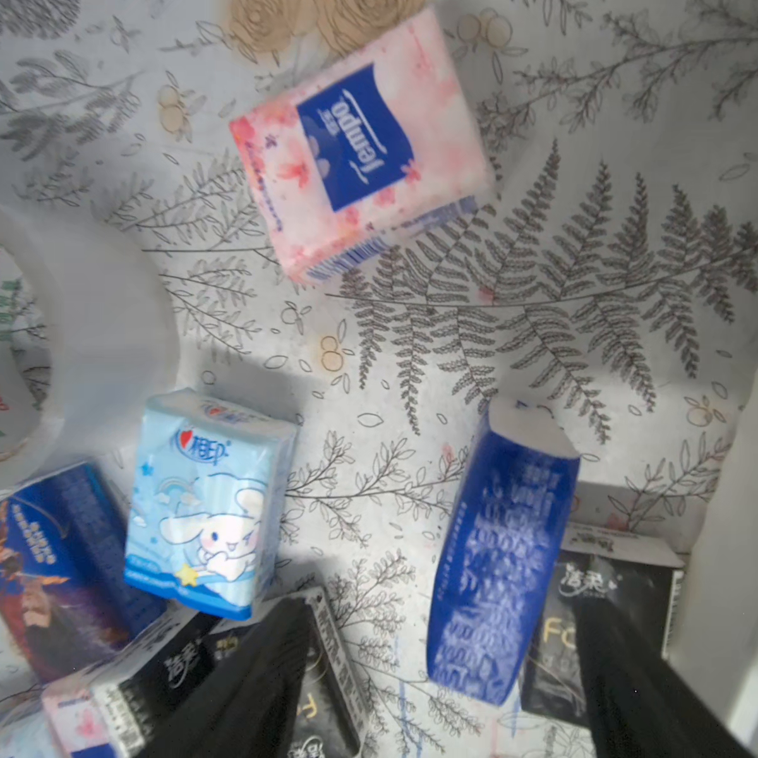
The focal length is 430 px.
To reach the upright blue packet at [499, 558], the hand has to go right.
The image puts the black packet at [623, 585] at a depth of 5.5 inches.
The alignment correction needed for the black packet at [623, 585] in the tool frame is 2.3 inches right and 1.3 inches down.
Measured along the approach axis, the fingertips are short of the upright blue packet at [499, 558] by 0.8 inches.
